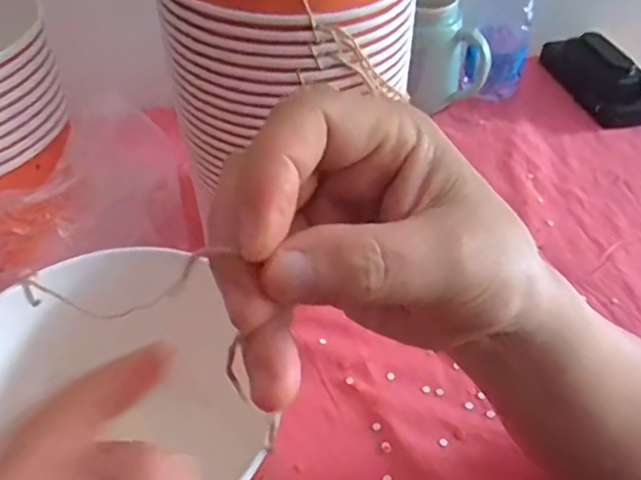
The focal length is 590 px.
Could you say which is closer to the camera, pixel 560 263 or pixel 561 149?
pixel 560 263

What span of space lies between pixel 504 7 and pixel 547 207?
0.237m

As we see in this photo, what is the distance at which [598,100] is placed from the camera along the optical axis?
26.30 inches

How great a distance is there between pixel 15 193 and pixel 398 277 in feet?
1.034

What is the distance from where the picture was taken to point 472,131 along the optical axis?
2.031 ft

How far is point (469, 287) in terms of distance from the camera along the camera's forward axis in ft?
0.521

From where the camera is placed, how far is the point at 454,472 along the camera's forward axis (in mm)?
366

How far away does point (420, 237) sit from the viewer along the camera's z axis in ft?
0.508

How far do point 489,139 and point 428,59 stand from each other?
0.101 m

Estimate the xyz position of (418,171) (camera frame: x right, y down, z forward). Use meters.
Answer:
(0.028, -0.019, 0.170)

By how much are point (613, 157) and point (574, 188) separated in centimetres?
7.0

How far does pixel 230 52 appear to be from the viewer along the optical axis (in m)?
0.340

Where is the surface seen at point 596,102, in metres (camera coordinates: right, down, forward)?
(0.307, -0.152, 0.672)

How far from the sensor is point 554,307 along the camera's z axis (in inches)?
8.01

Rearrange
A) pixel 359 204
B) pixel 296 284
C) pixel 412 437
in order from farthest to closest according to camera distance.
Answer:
1. pixel 412 437
2. pixel 359 204
3. pixel 296 284

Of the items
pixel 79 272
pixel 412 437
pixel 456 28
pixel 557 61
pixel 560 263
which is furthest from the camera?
pixel 557 61

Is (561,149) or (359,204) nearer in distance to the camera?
(359,204)

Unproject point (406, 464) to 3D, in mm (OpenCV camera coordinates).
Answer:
(55, 144, 371)

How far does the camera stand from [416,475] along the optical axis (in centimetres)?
36.6

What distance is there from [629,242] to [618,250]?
0.056 feet

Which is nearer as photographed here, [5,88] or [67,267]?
[67,267]

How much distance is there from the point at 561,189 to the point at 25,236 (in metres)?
0.461

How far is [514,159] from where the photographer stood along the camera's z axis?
0.592 metres
